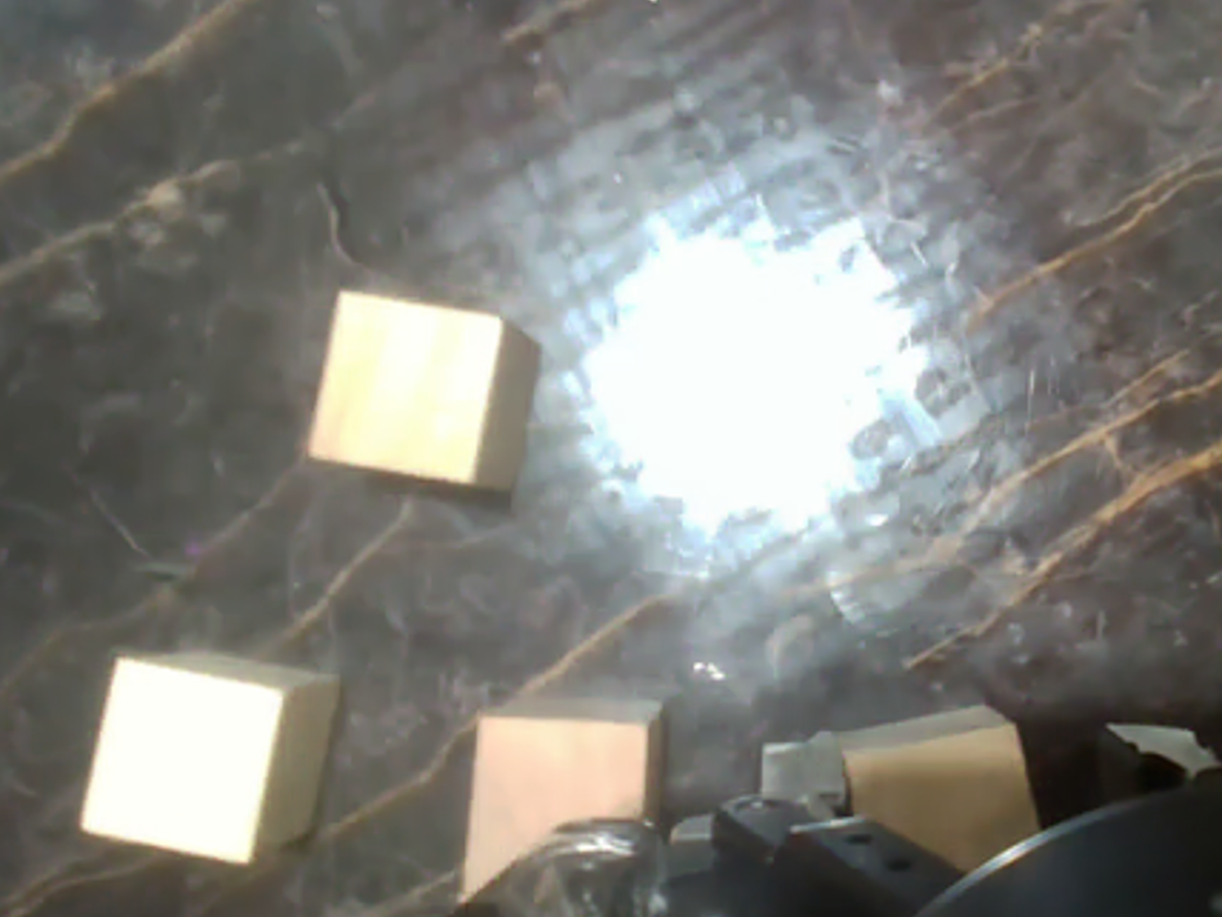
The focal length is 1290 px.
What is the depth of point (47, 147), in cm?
26.0
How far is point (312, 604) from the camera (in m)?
0.252
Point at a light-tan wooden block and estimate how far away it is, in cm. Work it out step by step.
Pixel: (218, 724)
Edge pixels: (101, 733), (322, 777)
Apparent size = sqrt((322 - 101)^2 + (777 - 733)^2) = 225 px
True size: about 3.9 cm
Distance from the camera = focal length * true size / apparent size = 1290 * 3.9 / 225 = 22.4 cm
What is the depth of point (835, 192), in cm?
25.4
